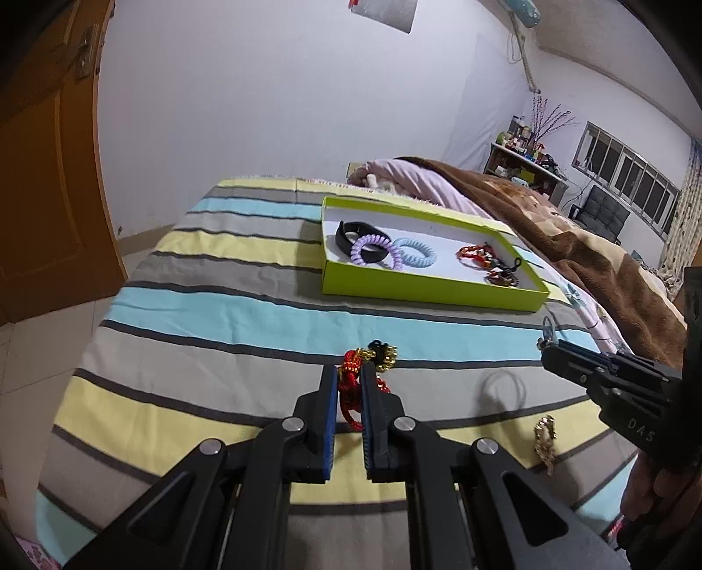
distance from point column 310, row 112 to point column 417, row 237, in cm?
=> 110.4
depth of point column 310, row 112
(Unit: cm)
=> 104.8
Out of point column 466, row 237 and point column 142, row 355, which is closer in?
=> point column 142, row 355
How far from the camera would you say point column 288, row 228 is, in cm?
=> 30.9
Please report the distance between the lens and point column 417, row 237. (Unit: cm)
=> 35.3
Point column 474, row 492: less than 13 centimeters from camera?
=> yes
